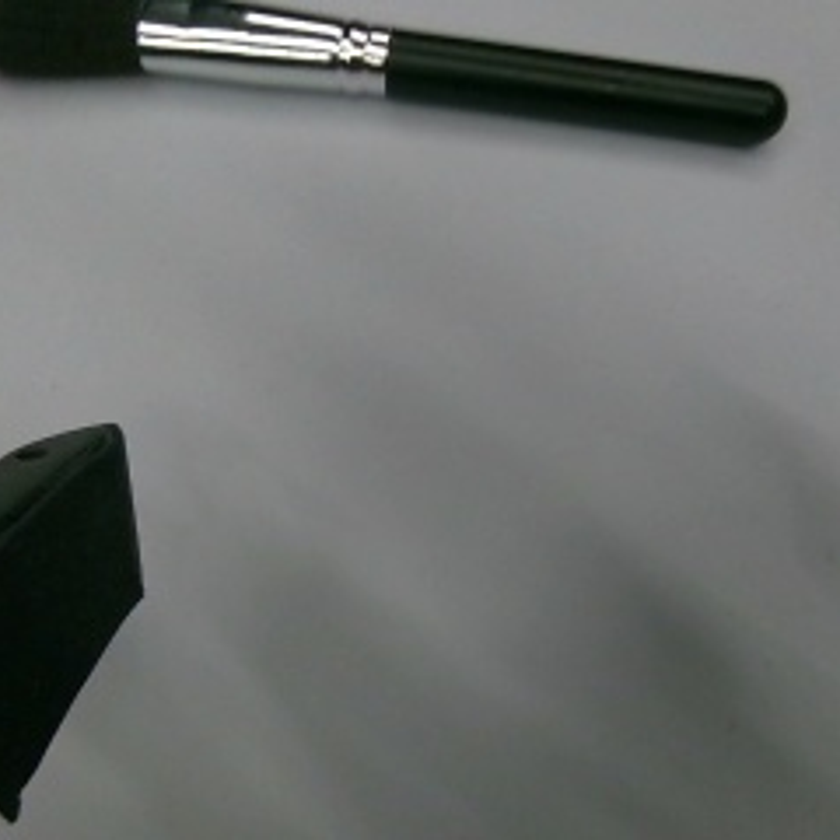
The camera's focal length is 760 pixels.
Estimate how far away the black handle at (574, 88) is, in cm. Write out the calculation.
Actual size ≈ 7.3 cm
Edge pixels: (390, 63), (786, 118)
Size in pixels = √((786 − 390)² + (118 − 63)²) = 400 px
Distance from the camera = focal length × actual size ÷ size in pixels = 760 × 7.3 ÷ 400 = 13.9 cm
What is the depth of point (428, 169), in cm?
14.3
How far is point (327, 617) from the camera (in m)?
0.116
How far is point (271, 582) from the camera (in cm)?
11.8
